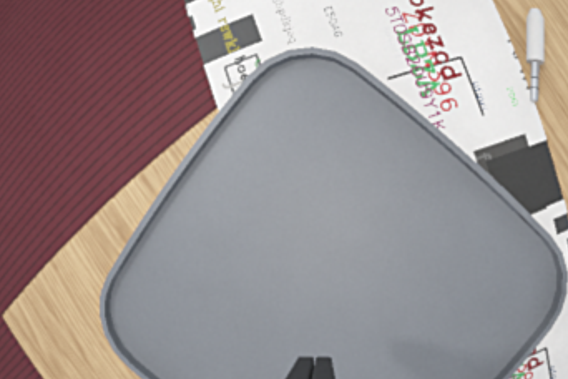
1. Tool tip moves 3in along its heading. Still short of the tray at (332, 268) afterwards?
Yes
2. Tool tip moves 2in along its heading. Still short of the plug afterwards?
Yes
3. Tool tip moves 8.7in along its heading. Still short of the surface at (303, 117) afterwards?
No
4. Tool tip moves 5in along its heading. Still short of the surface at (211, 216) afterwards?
No
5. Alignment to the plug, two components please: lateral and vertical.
5.8in right and 7.0in up
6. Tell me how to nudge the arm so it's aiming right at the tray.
0.2in right and 1.0in up
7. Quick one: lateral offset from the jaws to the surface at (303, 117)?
0.5in left
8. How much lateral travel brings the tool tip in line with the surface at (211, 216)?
2.9in left
